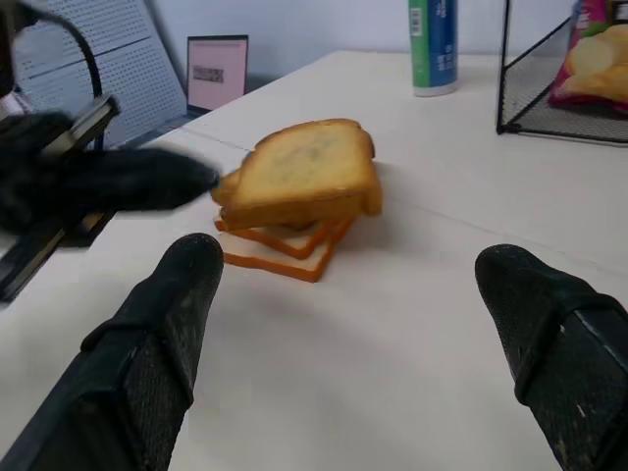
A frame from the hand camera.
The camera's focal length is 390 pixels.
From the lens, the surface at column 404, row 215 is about 0.331 meters away.
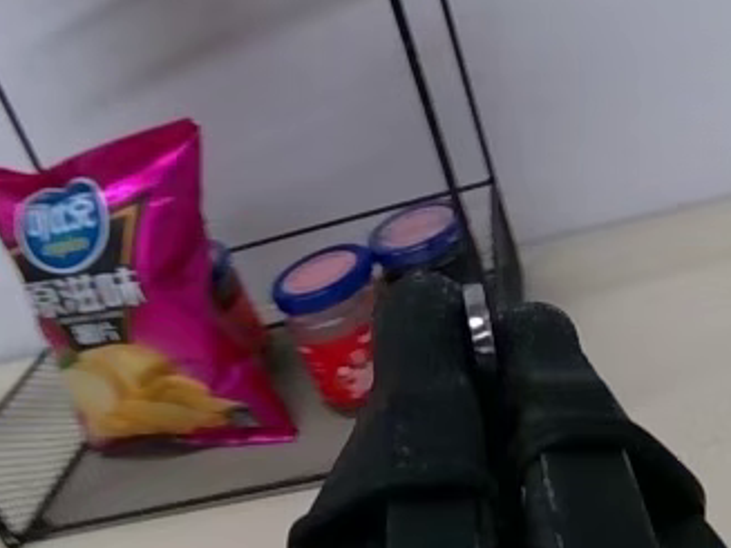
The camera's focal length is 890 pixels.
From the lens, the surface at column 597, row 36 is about 0.559 meters away.
